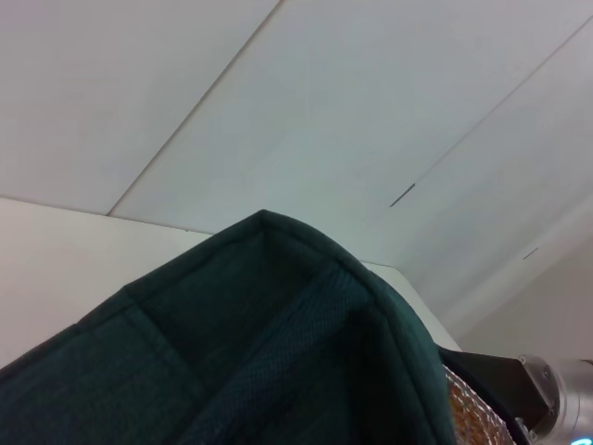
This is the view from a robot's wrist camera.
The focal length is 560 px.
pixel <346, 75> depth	18.9in.
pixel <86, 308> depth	15.0in.
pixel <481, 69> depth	22.7in.
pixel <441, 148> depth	26.7in.
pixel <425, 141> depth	25.4in.
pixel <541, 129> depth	30.7in.
